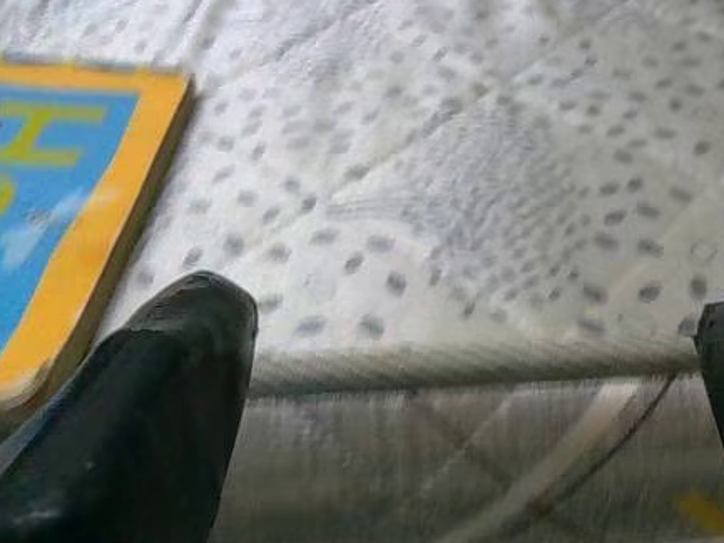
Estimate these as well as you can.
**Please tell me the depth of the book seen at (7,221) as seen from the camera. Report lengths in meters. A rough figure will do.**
That's 0.22 meters.

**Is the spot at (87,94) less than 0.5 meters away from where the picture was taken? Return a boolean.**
true

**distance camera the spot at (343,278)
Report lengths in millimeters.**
Maybe 213 millimeters.

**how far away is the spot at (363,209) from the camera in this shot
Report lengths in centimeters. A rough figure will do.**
That's 23 centimeters.

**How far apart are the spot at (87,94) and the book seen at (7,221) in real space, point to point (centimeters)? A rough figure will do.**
About 7 centimeters.

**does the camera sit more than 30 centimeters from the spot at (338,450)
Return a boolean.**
false

